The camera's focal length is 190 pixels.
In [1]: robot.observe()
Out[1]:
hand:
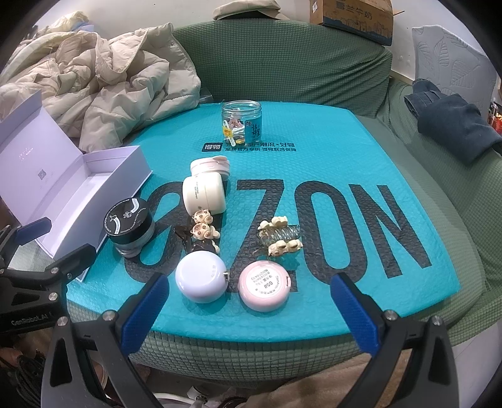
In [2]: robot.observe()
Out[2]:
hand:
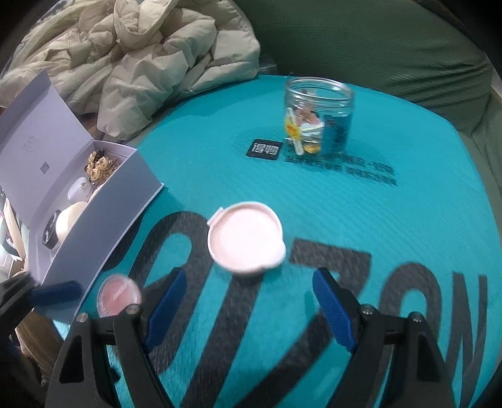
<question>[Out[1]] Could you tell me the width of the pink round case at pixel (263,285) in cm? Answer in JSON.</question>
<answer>{"estimate_cm": 4.9}</answer>
